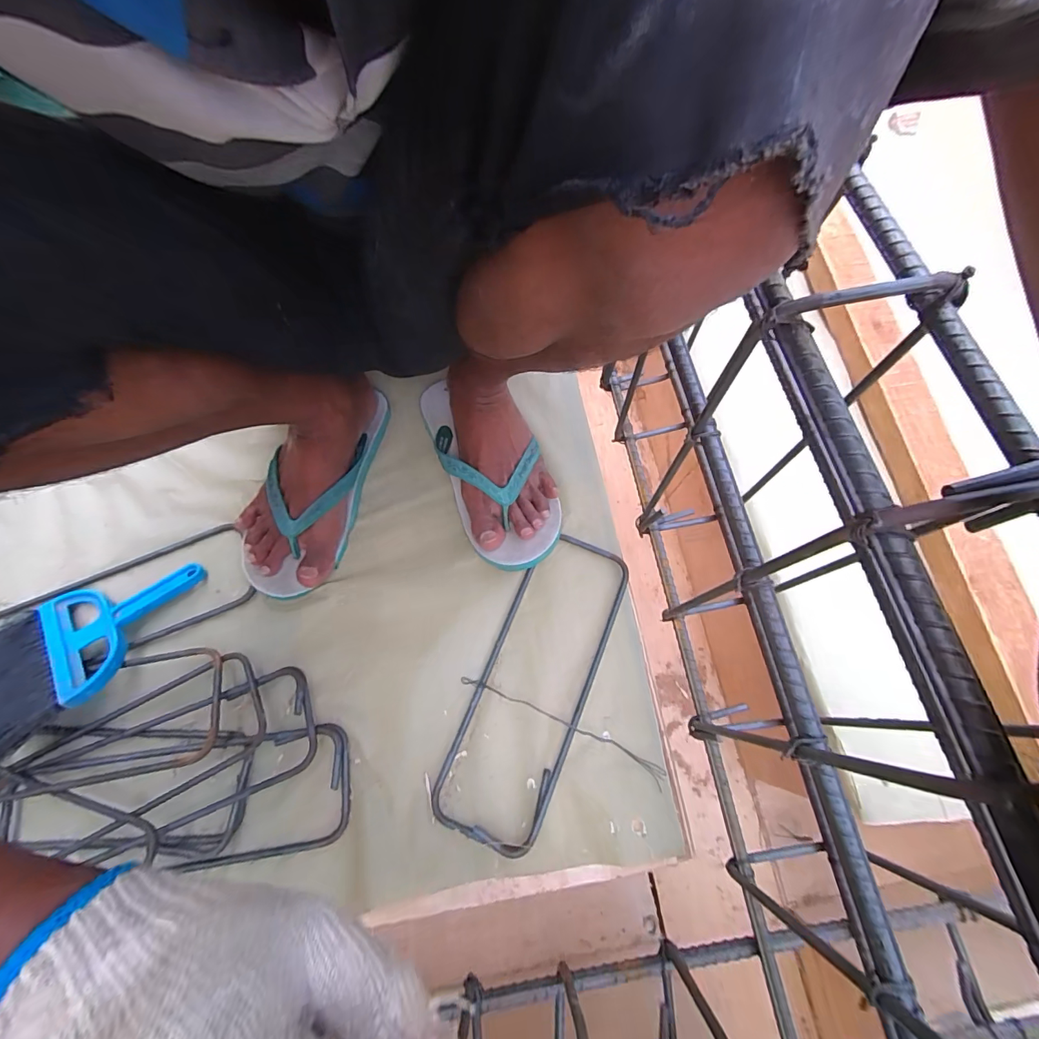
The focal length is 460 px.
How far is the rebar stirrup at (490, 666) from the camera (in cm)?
44.5
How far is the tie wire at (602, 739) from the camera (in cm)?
43.1
